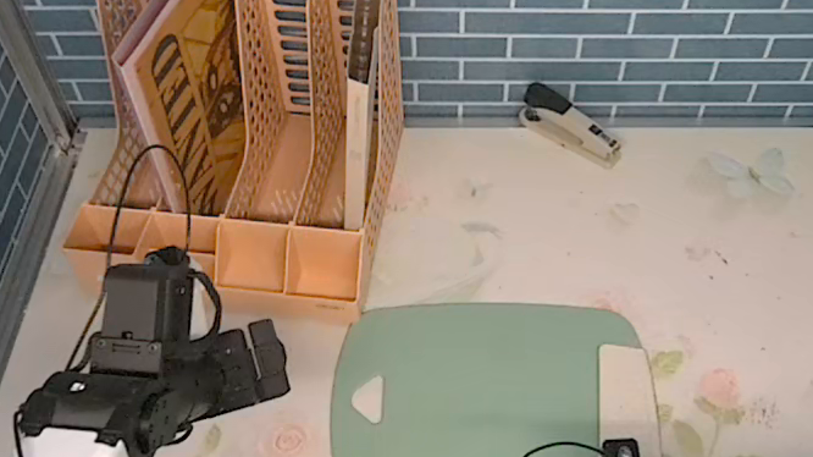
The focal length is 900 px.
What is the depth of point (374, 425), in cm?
95.4
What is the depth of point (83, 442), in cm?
54.4
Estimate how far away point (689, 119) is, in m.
1.284
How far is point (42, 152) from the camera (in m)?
1.251
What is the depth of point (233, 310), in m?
1.039
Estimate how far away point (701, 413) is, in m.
0.969
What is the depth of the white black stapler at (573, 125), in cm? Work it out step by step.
Opposite edges: (524, 100), (622, 150)
True size ≈ 14.8 cm
Size in pixels = √((622 − 524)² + (150 − 100)²) = 110 px
Depth = focal length × true size / size in pixels = 900 × 14.8 / 110 = 121.1 cm
